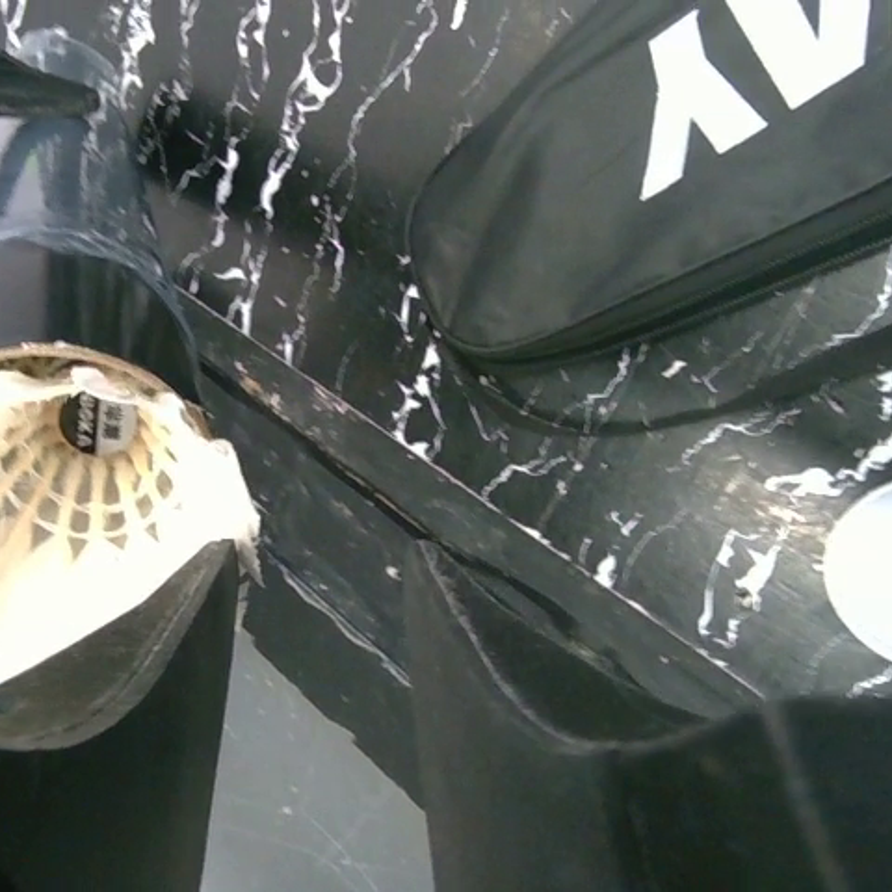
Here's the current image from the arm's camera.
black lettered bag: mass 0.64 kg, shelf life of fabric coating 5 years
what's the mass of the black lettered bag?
0.64 kg
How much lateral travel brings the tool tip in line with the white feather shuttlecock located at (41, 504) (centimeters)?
5.5 to the left
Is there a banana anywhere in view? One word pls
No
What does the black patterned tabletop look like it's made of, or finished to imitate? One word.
Marble
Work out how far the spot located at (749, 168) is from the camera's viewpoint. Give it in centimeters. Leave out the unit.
27.3
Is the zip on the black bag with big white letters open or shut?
looks zipped shut
